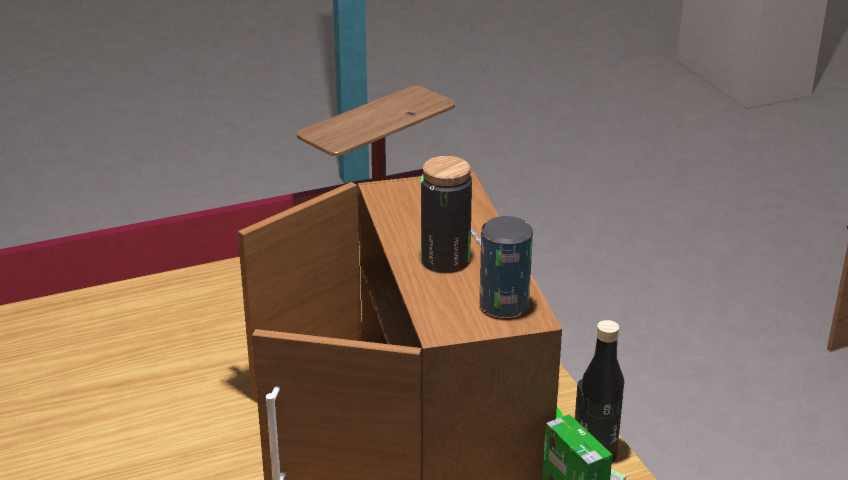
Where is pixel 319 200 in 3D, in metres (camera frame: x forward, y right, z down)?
(1.961, -0.159, -0.060)

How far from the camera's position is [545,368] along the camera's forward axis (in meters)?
1.696

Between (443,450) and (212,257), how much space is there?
2.694 feet

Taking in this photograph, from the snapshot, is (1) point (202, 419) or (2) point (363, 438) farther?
(1) point (202, 419)

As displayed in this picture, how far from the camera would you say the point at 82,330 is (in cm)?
220.6

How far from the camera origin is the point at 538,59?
5.058m

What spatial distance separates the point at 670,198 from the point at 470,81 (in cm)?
109.0

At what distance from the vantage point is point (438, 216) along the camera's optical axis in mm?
1739

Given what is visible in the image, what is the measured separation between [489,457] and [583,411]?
19.4cm

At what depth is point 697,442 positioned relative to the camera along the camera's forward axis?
308.2 cm

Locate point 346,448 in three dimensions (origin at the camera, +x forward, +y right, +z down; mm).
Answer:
(1728, -104, 279)

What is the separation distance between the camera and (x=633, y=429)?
3124 millimetres

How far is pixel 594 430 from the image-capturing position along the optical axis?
6.153 ft

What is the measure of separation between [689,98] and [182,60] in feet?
6.410

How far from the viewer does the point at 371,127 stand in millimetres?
2276

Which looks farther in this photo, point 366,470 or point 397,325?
point 397,325
